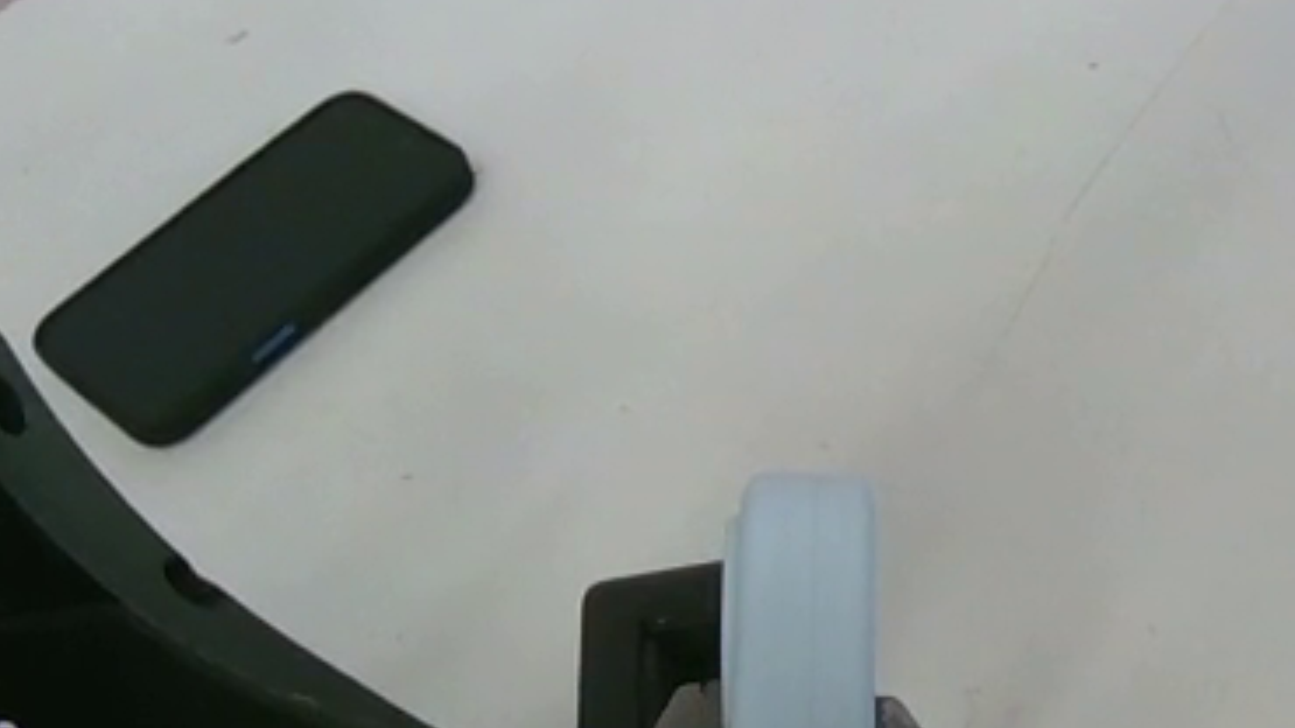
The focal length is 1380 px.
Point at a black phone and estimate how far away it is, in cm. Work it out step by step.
Location: (173, 334)
Opposite edges: (87, 401), (423, 126)
Size in pixels = sqrt((423 - 87)**2 + (401 - 126)**2) = 434 px
Real size ~ 15.3 cm
Depth = focal length * real size / size in pixels = 1380 * 15.3 / 434 = 48.6 cm
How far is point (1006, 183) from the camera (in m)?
0.473
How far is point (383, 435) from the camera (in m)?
0.442
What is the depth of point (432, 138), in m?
0.499
